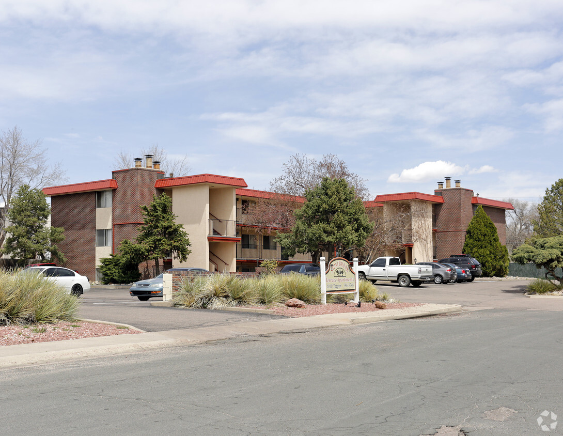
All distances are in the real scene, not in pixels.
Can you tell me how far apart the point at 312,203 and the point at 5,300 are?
21.4 meters

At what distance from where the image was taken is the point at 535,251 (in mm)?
28438

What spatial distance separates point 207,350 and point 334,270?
10.1 m

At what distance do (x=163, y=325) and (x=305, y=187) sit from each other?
3193 centimetres

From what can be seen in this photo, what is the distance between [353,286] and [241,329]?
25.6 feet

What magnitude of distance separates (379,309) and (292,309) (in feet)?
11.2

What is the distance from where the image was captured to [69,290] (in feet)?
49.4

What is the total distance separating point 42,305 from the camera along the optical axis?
13258 mm

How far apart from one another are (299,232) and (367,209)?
18.1 meters

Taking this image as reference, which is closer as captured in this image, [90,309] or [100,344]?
[100,344]

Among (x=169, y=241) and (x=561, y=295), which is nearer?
(x=561, y=295)

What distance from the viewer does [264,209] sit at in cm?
4422

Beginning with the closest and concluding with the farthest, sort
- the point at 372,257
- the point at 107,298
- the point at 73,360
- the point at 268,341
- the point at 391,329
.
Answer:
the point at 73,360
the point at 268,341
the point at 391,329
the point at 107,298
the point at 372,257

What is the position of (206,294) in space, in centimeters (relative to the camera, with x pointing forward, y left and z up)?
(1934, 257, -262)

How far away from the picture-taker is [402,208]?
5088 cm

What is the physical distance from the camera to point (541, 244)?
2962 centimetres

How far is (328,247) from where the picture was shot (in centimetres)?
3338

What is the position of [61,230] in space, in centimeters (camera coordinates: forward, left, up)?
(4169, 1619, -89)

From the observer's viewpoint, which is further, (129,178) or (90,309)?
(129,178)

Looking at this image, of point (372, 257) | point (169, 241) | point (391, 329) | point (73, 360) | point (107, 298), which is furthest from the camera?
point (372, 257)

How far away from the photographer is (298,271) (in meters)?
30.4

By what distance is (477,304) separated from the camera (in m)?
25.1

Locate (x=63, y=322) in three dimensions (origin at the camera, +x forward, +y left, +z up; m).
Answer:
(13.49, 5.19, -2.49)
